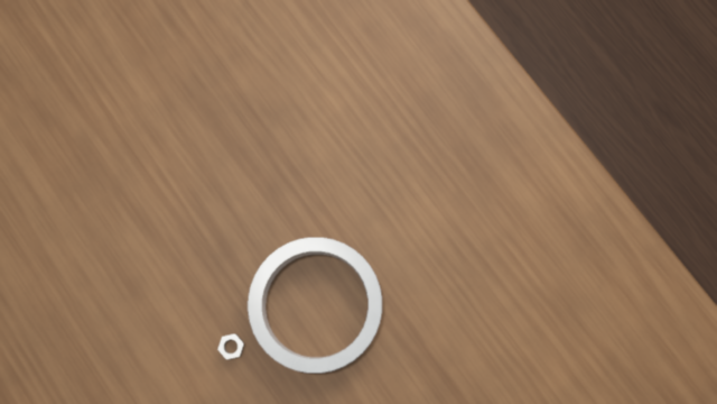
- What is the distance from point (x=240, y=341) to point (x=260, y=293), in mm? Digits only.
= 40
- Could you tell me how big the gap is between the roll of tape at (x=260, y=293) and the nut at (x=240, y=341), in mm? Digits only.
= 12
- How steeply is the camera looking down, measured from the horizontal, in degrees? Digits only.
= 80
